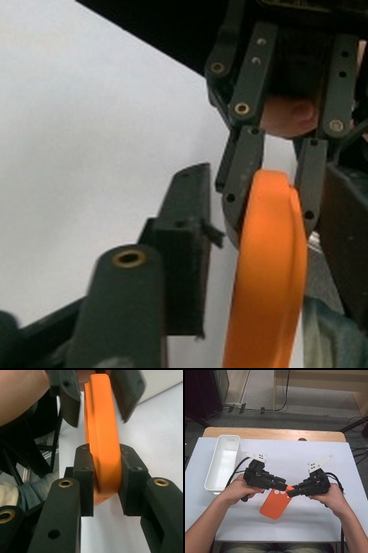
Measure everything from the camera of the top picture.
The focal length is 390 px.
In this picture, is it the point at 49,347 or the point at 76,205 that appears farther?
the point at 76,205

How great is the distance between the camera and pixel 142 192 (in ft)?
1.007

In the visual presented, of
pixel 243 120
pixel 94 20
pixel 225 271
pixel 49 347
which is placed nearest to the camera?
pixel 49 347

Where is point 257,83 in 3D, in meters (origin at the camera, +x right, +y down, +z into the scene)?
(0.029, -0.039, 0.148)

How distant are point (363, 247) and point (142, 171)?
0.842 ft

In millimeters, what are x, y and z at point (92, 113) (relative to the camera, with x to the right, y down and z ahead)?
(-76, -59, 340)

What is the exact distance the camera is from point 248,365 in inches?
3.75

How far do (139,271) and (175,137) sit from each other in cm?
30.8

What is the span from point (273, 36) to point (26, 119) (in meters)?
0.212

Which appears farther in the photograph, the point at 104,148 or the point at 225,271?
the point at 104,148

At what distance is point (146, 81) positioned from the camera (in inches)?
16.03

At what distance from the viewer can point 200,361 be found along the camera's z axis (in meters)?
0.239

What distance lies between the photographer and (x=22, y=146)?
0.285 meters

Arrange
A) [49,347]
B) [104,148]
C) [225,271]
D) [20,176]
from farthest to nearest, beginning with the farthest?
1. [104,148]
2. [225,271]
3. [20,176]
4. [49,347]

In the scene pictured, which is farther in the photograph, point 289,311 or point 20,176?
point 20,176

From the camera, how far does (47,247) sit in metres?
0.245

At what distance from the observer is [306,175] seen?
131 mm

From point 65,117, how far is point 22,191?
8.4cm

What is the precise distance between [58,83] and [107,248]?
0.534ft

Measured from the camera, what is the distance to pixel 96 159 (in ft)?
1.012

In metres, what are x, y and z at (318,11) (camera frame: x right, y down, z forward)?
(0.055, -0.071, 0.155)

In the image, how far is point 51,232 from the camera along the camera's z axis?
0.828 feet

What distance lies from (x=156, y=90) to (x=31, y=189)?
18.7 centimetres
